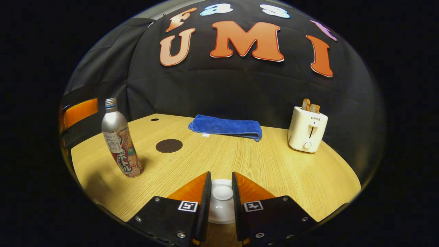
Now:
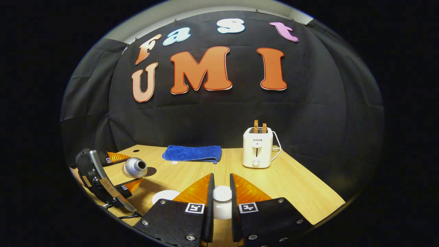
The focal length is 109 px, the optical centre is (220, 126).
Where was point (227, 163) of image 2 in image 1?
[271, 143]
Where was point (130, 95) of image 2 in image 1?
[156, 60]
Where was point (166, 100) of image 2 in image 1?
[202, 63]
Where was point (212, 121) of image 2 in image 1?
[257, 93]
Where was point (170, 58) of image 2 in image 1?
[212, 25]
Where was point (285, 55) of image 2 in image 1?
[330, 48]
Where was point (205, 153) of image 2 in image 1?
[245, 127]
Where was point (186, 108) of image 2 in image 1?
[227, 74]
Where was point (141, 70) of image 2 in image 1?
[173, 36]
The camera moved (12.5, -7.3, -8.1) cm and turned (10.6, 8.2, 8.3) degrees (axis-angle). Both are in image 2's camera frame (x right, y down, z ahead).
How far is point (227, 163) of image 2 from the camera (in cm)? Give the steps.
In image 1: (271, 143)
Lens distortion: too large to triangulate
Depth by eye ≈ 48.6 cm
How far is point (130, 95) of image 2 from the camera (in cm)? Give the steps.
In image 1: (156, 60)
Lens distortion: too large to triangulate
Depth by eye ≈ 59.4 cm
